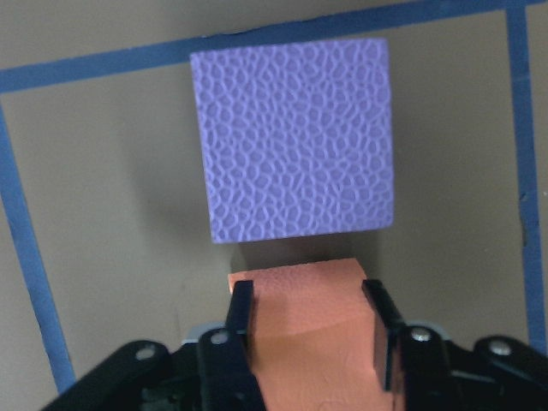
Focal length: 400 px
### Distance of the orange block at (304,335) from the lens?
About 13.2 cm.

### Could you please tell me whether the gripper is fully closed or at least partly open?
At least partly open

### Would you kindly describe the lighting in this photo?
Rather dim, with soft shadows

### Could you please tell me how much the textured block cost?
I'm afraid I can't tell its price from the photo.

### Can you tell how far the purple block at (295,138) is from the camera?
About 12.3 cm.

